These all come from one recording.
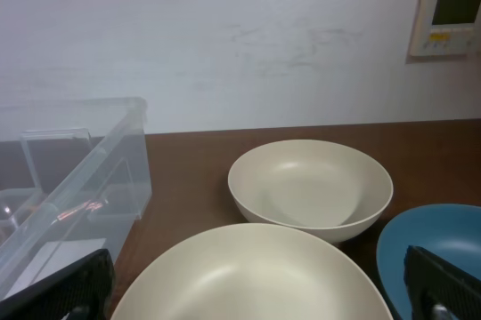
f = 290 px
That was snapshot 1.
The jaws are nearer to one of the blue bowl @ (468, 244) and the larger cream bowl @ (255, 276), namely the larger cream bowl.
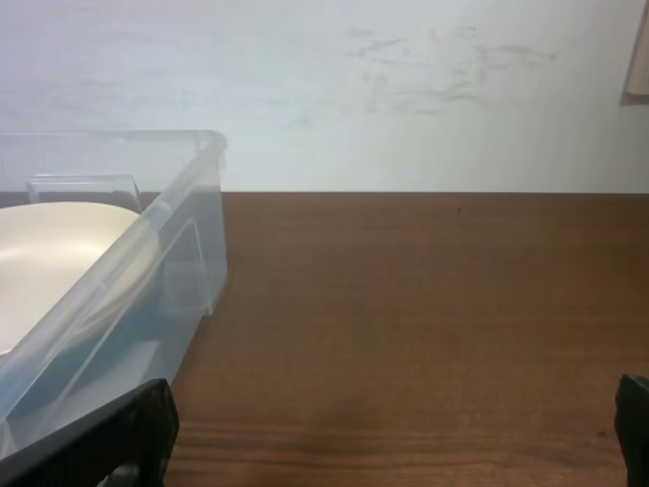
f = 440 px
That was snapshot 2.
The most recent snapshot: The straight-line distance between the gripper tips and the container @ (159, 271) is 9.4 in.
